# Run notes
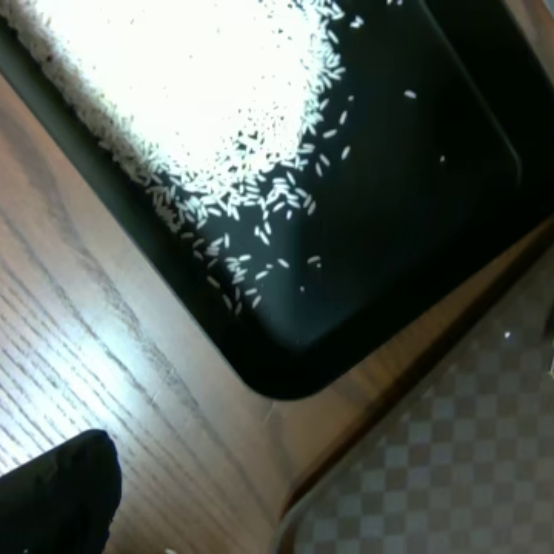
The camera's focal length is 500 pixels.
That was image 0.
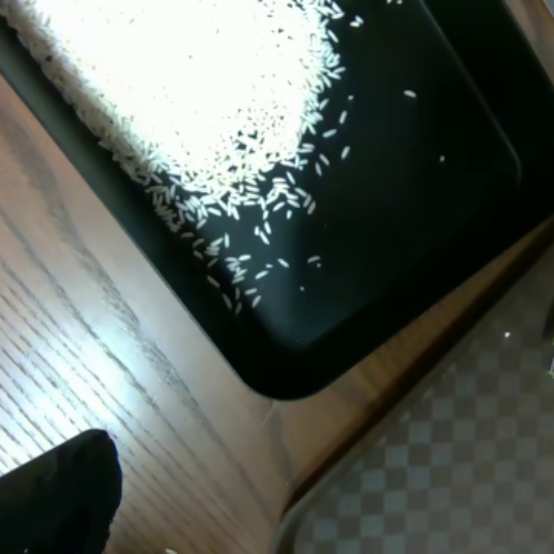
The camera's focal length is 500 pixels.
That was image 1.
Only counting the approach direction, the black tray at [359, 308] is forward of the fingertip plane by 5.8 inches.
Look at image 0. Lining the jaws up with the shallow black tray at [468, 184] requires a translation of 2.5 inches to the right and 0.1 inches up.
